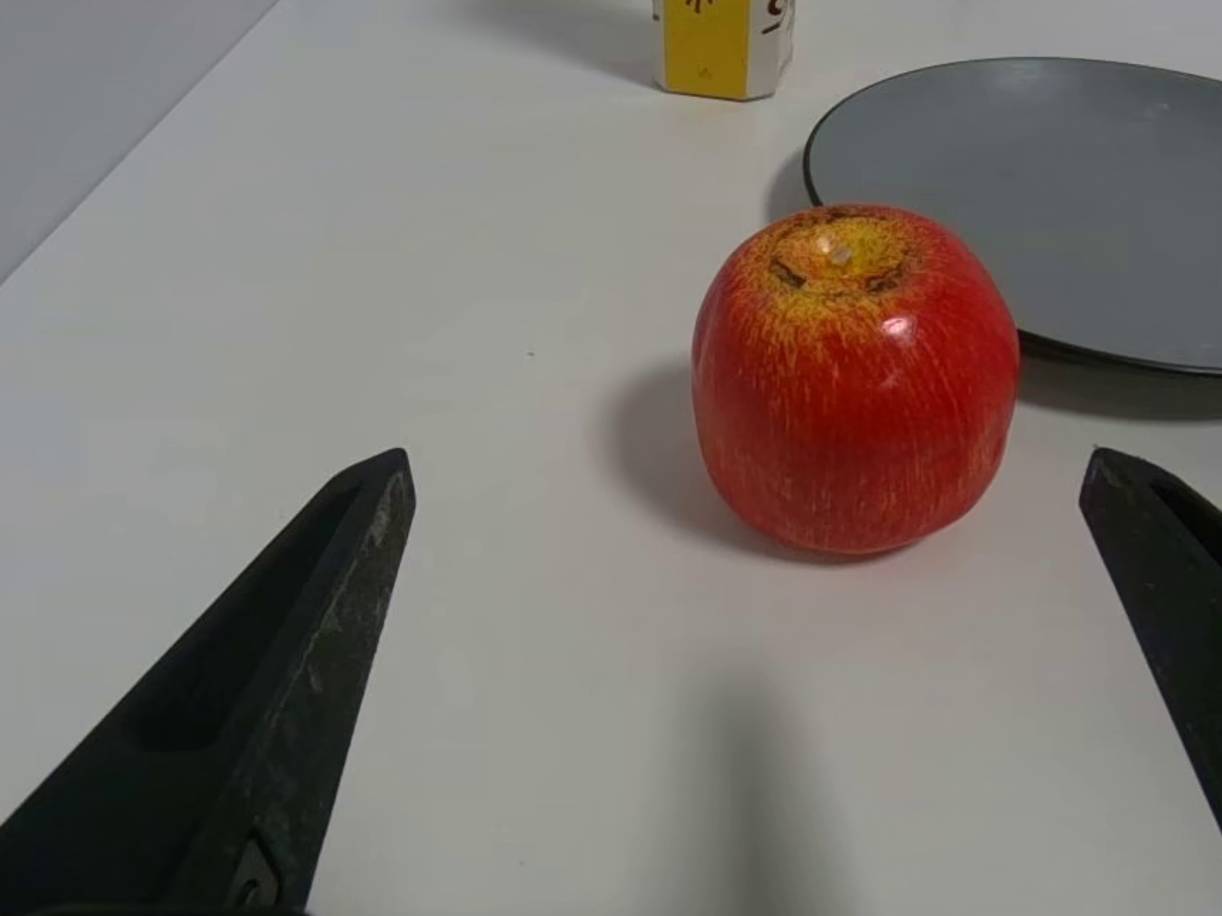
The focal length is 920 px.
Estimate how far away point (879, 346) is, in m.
0.187
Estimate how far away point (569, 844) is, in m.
0.180
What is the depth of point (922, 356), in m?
0.188
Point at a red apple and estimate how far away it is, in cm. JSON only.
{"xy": [855, 376], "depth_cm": 18.7}
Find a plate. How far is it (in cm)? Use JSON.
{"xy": [1150, 215], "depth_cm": 33.5}
